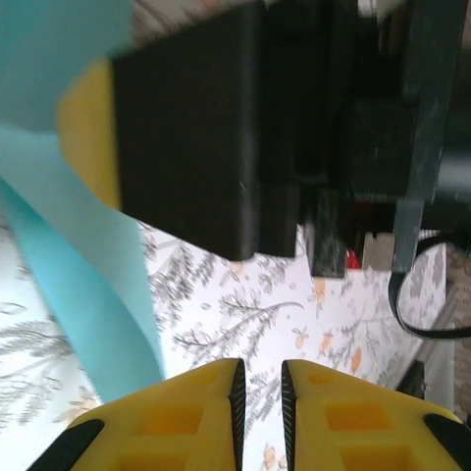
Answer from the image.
Work out how far the gripper fingertips are from the blue paper at (12,54). Measure in cm. Answer in a sentence.
Measured from the fingertips, the blue paper at (12,54) is 12.0 centimetres away.

